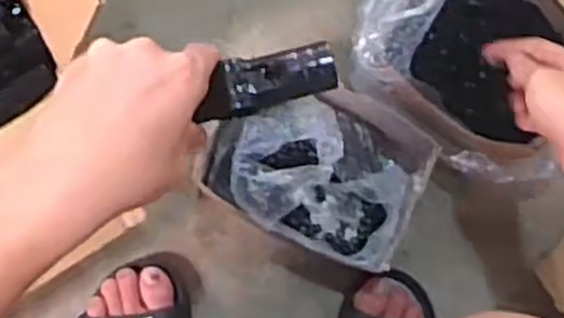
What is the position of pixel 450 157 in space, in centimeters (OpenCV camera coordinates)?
(16.7, -0.1, 82.9)

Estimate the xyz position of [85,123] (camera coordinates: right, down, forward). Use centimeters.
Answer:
(-9.8, -1.8, 42.5)

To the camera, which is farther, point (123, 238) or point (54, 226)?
point (123, 238)

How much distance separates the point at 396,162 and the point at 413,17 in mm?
166

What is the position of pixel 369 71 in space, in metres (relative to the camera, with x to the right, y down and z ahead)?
(0.085, -0.084, 0.815)

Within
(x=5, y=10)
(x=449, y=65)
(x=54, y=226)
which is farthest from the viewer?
(x=449, y=65)

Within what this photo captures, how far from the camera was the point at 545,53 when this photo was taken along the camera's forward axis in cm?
67.9

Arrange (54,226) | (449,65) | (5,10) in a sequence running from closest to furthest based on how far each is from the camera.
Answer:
(54,226) < (5,10) < (449,65)

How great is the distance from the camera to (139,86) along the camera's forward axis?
0.436 metres

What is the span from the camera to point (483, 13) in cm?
85.8

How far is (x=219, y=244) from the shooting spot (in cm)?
92.0

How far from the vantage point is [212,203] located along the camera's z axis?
95.2 centimetres

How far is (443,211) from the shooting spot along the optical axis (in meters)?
0.910

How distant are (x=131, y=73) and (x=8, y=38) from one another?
0.333 meters

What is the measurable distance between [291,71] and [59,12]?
0.848 ft

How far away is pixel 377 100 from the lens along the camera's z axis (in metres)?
0.827

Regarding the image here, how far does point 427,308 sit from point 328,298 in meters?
0.104

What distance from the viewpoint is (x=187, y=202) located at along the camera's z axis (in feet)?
3.095

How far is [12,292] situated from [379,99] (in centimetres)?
48.6

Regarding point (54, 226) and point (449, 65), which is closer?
point (54, 226)

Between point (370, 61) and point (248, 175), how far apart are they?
0.161 meters

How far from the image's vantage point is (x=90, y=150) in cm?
41.9
